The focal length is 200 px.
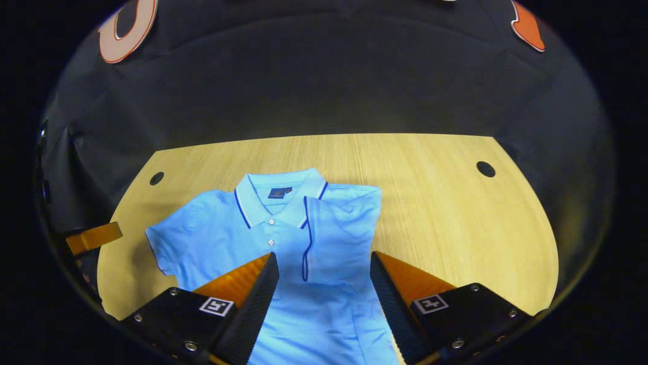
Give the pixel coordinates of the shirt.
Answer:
[294,315]

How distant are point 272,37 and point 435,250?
42.3cm

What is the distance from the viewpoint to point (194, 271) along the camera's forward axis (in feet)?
0.719

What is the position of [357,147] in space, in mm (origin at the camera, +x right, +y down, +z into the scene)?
(71, -83, 396)

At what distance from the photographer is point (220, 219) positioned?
0.285 m

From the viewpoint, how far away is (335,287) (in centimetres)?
20.7

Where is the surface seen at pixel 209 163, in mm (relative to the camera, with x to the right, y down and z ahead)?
(-269, -49, 399)

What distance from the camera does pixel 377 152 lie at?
0.378 m

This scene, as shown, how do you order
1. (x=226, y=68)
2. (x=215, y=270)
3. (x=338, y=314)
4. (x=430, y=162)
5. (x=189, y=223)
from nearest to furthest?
(x=338, y=314) < (x=215, y=270) < (x=226, y=68) < (x=189, y=223) < (x=430, y=162)

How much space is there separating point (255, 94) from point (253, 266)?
327 mm

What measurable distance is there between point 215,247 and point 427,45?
48.7cm

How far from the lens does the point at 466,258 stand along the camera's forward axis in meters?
0.207

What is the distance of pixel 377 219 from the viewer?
10.86 inches

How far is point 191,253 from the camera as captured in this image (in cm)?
24.1

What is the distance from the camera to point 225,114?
0.354 meters

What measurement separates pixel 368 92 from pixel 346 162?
0.153 m

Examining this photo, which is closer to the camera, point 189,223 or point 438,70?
point 438,70

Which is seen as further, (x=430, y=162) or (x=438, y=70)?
(x=430, y=162)
